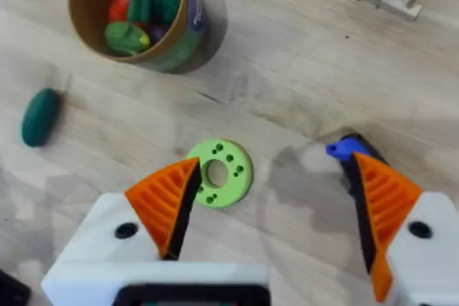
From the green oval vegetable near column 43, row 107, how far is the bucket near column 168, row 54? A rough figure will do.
around 9 inches
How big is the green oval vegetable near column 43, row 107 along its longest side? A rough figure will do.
around 3 inches
